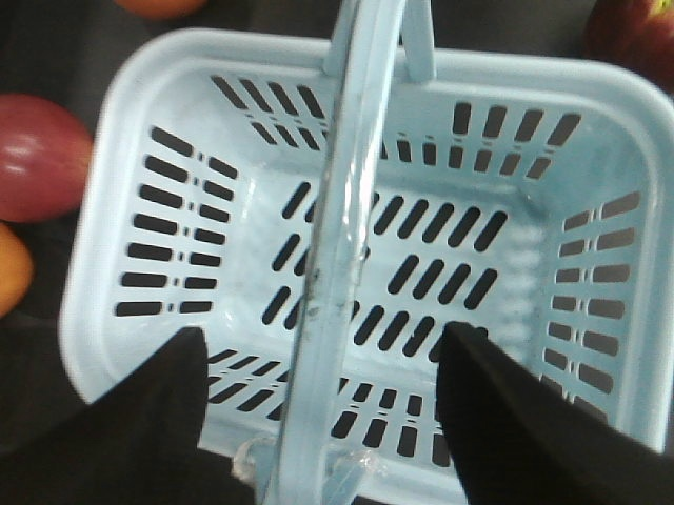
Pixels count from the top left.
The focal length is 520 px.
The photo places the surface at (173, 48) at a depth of 26 centimeters.
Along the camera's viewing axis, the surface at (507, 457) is 8 centimeters out.
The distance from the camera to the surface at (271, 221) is 39 centimeters.
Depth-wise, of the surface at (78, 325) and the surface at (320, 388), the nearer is the surface at (320, 388).
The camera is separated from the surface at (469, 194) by 35 centimeters.
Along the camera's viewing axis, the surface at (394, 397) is 32 centimeters out.
